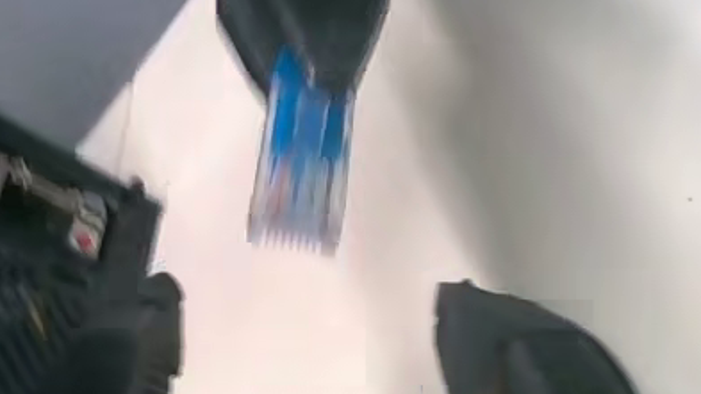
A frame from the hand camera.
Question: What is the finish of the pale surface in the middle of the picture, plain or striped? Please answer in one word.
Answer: Plain

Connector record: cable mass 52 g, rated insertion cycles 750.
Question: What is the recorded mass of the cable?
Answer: 52 g

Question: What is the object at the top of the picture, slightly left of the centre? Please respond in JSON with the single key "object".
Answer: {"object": "network cable connector"}

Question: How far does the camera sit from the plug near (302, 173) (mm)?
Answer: 84 mm from the camera.

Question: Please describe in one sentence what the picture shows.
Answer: A clear-tipped cable connector with a dark boot hangs above a pale surface, with dark gripper fingers at the lower edge and part of a dark device at the left.

